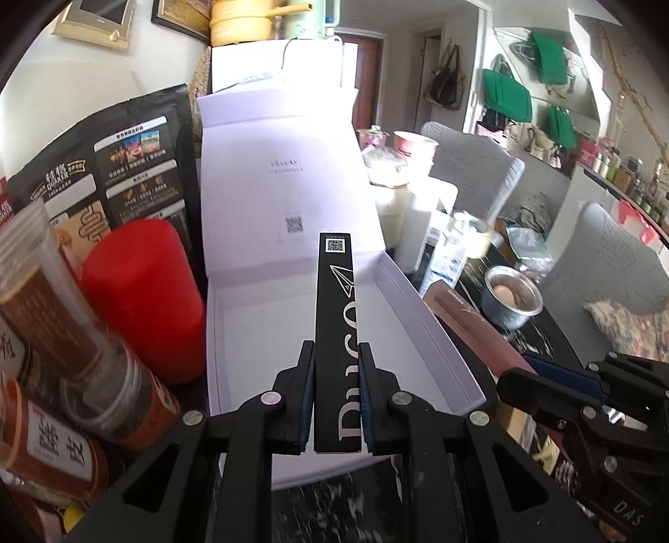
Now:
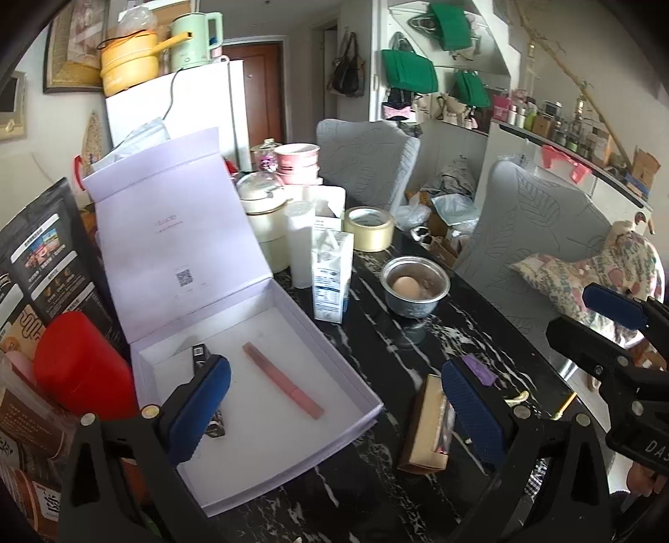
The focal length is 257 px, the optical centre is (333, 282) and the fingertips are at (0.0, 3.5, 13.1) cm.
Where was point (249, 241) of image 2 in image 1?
[369, 209]
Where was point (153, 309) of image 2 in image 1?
[249, 247]
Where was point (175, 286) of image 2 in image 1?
[281, 230]
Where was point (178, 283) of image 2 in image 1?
[286, 228]
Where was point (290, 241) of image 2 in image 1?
[407, 221]
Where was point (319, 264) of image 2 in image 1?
[444, 248]
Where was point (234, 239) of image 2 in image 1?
[355, 203]
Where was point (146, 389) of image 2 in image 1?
[216, 333]
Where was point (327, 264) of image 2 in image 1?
[453, 249]
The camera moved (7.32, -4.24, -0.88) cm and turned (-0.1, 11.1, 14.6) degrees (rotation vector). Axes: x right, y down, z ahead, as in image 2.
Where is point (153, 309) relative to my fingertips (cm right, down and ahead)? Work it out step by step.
In image 1: (249, 247)
Lens distortion: too large to triangulate
Estimated depth ≈ 26.9 cm
Right of the camera ≈ -23.0 cm
Down from the camera ≈ 3.4 cm
Offset = (right, down, depth) − fingertips = (-23.0, 3.4, 26.9) − (0.0, 3.5, 13.1) = (-23.0, -0.1, 13.8) cm
Between the fingers? no
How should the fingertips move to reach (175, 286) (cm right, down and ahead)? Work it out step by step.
In image 1: (281, 230)
Lens distortion: too large to triangulate
Estimated depth ≈ 28.7 cm
Right of the camera ≈ -20.4 cm
Down from the camera ≈ 0.5 cm
Offset = (right, down, depth) − fingertips = (-20.4, 0.5, 28.7) − (0.0, 3.5, 13.1) = (-20.4, -3.0, 15.6) cm
Between the fingers? no
